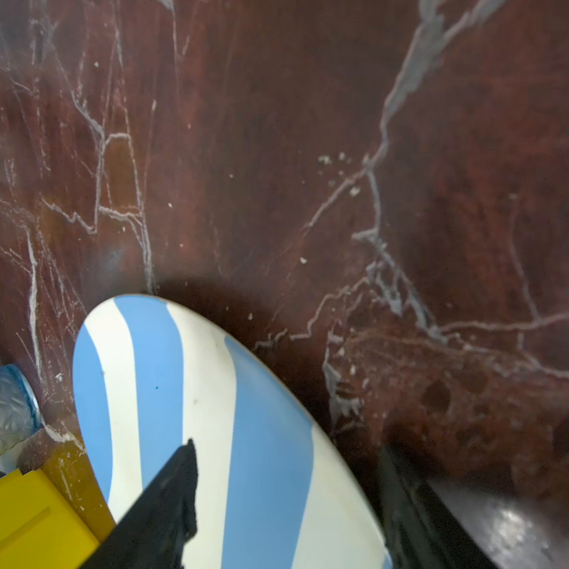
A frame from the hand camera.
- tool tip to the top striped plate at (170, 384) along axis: 4.7 centimetres
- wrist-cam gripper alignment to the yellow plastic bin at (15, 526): 23.6 centimetres left, then 22.5 centimetres down
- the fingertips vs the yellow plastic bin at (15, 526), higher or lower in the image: higher
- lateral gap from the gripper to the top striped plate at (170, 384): 4.9 centimetres left
